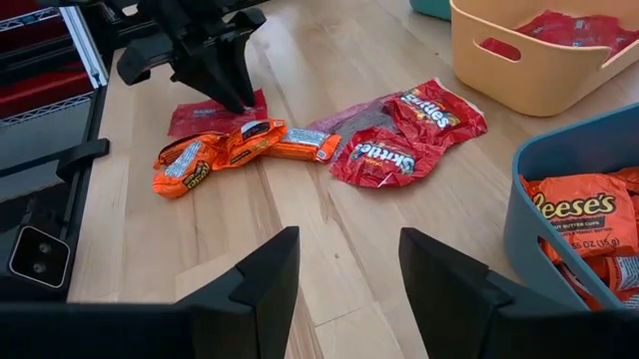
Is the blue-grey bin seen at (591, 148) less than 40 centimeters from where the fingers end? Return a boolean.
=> true
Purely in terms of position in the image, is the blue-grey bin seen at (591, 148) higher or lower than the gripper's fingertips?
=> higher
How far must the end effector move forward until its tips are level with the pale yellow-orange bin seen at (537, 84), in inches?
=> 7.2 inches
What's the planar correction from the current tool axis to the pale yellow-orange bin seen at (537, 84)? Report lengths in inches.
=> right by 6.6 inches and up by 1.5 inches
